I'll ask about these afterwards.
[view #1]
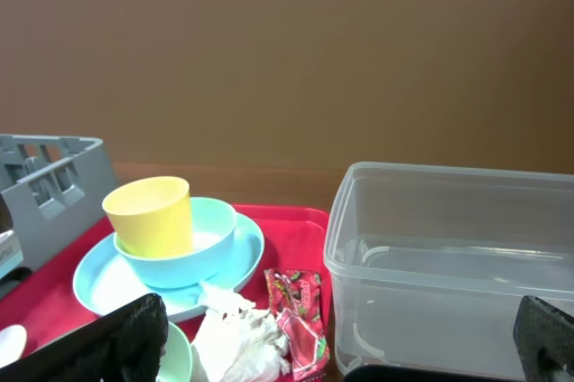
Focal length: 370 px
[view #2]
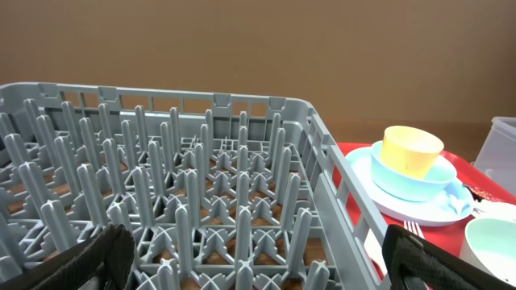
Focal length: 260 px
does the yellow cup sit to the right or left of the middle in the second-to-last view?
left

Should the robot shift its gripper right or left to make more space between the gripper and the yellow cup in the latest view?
left

